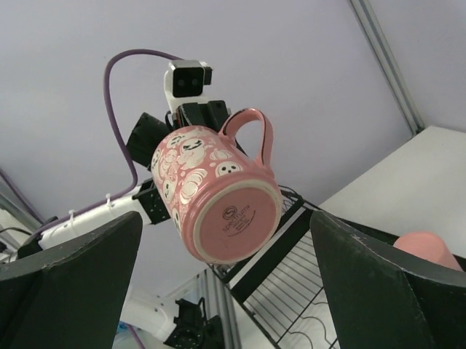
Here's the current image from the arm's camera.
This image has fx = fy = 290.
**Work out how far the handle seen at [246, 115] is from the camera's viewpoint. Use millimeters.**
278 millimeters or so.

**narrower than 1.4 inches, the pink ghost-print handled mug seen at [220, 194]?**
No.

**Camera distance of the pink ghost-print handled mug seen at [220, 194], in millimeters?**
Close to 198 millimeters.

